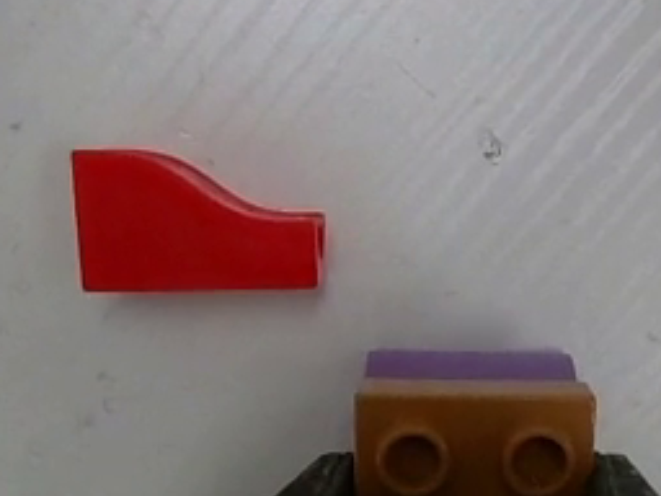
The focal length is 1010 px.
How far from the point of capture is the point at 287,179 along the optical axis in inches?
6.12

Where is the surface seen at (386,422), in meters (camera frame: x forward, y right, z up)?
(0.132, 0.007, -0.023)

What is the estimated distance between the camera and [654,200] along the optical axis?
5.95 inches

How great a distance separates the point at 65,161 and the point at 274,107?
31 mm

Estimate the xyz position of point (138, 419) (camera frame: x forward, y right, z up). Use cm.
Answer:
(16.1, -2.9, -2.7)

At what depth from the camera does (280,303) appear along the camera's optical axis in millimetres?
157

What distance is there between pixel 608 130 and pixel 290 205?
4.9cm

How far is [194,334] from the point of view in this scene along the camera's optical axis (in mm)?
159

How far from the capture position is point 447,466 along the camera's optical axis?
0.423ft

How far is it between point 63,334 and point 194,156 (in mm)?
34

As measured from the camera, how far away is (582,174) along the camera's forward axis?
152 mm

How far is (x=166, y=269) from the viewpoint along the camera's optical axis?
0.471 ft

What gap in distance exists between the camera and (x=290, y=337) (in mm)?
158

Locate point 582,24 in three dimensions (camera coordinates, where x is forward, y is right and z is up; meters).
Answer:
(0.150, 0.037, 0.033)

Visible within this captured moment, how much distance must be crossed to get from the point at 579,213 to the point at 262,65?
52mm

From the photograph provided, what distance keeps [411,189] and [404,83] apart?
1.5 centimetres

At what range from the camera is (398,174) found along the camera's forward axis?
15.4cm

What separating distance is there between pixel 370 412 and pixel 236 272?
27mm
